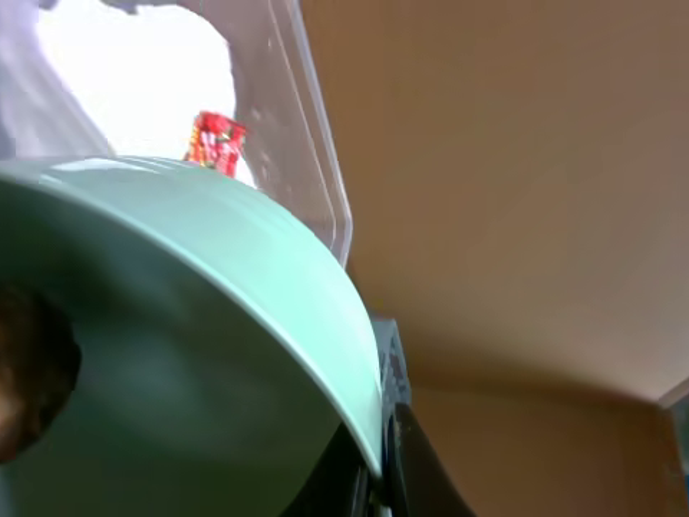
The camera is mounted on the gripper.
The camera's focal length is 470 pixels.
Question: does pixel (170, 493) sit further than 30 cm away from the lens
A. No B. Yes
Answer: A. No

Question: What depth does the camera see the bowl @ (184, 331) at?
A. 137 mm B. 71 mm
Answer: A. 137 mm

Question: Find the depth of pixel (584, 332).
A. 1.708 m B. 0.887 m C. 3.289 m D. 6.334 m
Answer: B. 0.887 m

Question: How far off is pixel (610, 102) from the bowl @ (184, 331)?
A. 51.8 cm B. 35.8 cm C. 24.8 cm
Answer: A. 51.8 cm

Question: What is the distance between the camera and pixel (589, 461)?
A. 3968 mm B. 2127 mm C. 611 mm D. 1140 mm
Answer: D. 1140 mm

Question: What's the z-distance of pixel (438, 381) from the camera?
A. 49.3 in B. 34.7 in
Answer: A. 49.3 in

